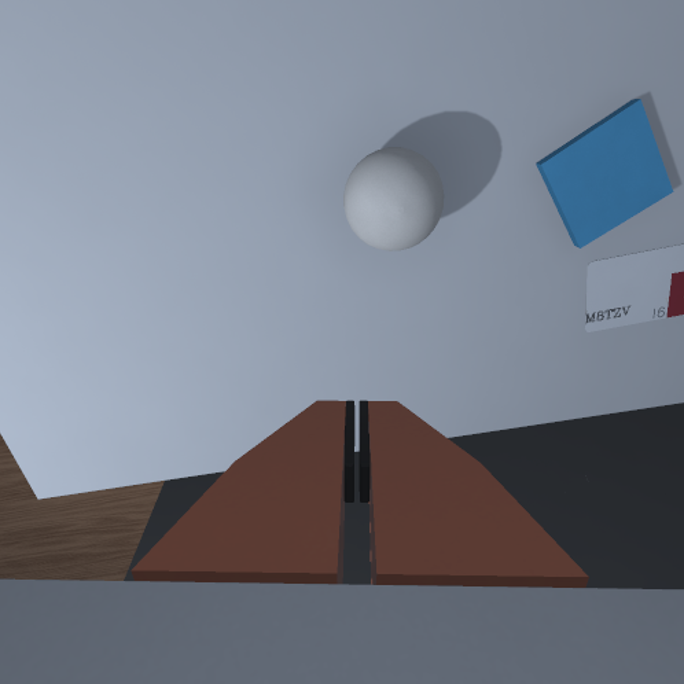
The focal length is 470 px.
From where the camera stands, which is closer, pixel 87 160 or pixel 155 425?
pixel 87 160

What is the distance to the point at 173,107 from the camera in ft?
0.878

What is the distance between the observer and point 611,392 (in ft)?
1.210

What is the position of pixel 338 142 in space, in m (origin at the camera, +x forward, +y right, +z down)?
(0.280, -0.002, -0.119)

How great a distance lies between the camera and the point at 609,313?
13.30 inches

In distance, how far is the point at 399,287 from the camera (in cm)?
32.2

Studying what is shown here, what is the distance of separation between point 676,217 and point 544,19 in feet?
0.504

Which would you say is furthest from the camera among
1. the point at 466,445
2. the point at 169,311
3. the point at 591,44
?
the point at 466,445

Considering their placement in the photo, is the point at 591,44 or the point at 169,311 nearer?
the point at 591,44

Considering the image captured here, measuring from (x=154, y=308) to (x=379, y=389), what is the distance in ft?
0.557

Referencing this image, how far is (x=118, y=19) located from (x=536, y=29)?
226mm

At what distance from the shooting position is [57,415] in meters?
0.354

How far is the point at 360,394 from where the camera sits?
0.359 meters

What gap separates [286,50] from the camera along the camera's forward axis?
258 mm

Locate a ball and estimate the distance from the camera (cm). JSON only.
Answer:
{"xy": [393, 198], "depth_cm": 24.1}

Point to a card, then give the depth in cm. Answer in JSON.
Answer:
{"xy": [648, 285], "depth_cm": 32.9}

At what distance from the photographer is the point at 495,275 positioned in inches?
12.66

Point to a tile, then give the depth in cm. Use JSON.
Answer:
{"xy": [606, 173], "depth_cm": 28.7}

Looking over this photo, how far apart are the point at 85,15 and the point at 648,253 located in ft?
1.204

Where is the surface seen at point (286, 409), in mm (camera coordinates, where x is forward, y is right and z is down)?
(362, -42, 52)
